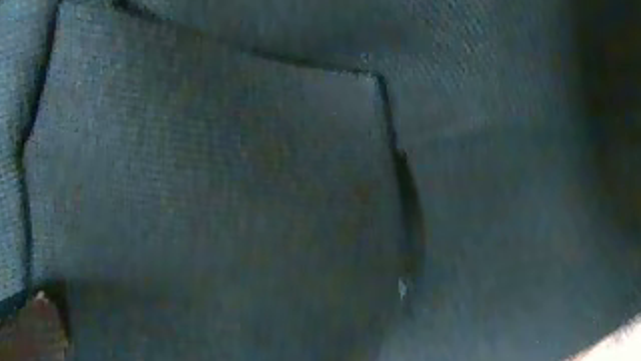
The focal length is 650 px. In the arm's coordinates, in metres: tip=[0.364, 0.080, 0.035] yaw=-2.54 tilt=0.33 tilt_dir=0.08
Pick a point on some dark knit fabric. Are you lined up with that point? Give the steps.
Dark knit fabric: pixel (327, 75)
Where the gripper would land: (389, 272)
Error right in the picture ≈ -0.010 m
Error up in the picture ≈ 0.033 m
Picture right, in the arm's axes = (cos(yaw), sin(yaw)) = (cos(-2.54), sin(-2.54)) = (-0.824, -0.566)
Picture up, in the arm's axes = (-sin(yaw), cos(yaw)) = (0.566, -0.824)
Move = error right · picture right + error up · picture up = -0.010 · (-0.824, -0.566) + 0.033 · (0.566, -0.824) = (0.027, -0.022) m
Goal = tip + move = (0.364, 0.080) + (0.027, -0.022) = (0.391, 0.058) m
Distance to move = √(0.027² + (-0.022)²) = 0.035 m
Lined up (within 0.02 m)? 0.035 ≥ 0.02, so no
